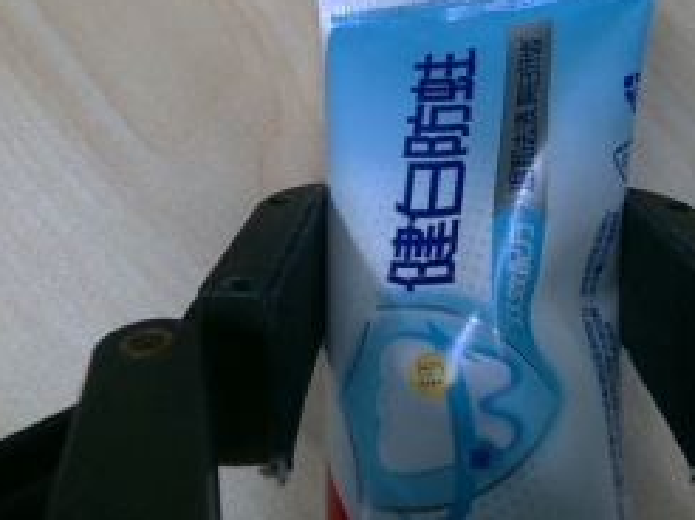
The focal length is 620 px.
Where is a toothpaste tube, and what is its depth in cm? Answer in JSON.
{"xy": [484, 258], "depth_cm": 8.0}
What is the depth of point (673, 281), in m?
0.076
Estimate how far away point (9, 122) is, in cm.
11.5
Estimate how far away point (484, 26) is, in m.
0.094
